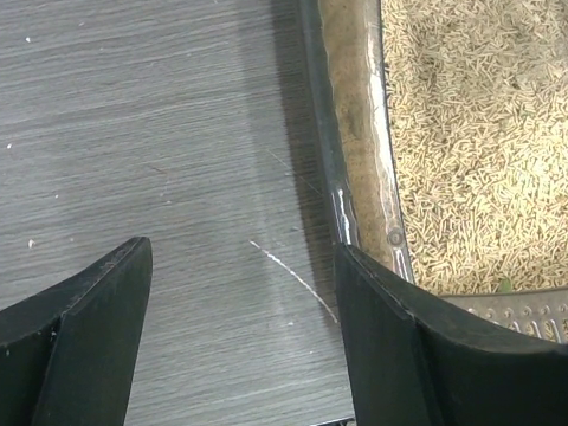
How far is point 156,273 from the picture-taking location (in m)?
0.29

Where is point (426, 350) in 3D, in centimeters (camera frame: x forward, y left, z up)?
(7.8, -2.3, -2.2)

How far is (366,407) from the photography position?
11.4 centimetres

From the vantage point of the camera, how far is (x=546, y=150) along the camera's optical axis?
31.7 centimetres

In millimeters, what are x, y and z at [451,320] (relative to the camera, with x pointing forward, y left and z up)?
(87, -30, -19)

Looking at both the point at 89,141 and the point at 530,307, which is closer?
the point at 530,307

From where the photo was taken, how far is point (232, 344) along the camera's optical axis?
0.981 feet

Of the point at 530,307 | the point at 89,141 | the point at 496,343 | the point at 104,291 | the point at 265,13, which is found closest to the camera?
the point at 496,343

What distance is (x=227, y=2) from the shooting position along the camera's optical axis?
12.25 inches

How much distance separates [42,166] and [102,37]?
0.10 meters

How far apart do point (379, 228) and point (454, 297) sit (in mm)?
60

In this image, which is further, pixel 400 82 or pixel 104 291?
pixel 400 82

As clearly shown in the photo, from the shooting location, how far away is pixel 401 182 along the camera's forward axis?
0.31 m

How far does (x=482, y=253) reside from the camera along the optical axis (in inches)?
12.02

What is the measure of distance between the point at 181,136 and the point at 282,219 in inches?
3.40

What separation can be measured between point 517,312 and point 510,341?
195 mm

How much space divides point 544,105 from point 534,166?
42mm

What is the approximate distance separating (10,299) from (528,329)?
0.979 feet

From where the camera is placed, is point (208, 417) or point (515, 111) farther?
point (515, 111)

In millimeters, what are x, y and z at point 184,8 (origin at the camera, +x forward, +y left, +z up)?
(306, 68, 139)

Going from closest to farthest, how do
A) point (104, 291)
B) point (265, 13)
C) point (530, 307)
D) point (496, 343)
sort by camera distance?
point (496, 343) < point (104, 291) < point (530, 307) < point (265, 13)

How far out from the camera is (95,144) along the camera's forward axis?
29.2 cm

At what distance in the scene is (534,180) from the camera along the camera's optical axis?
1.033 feet
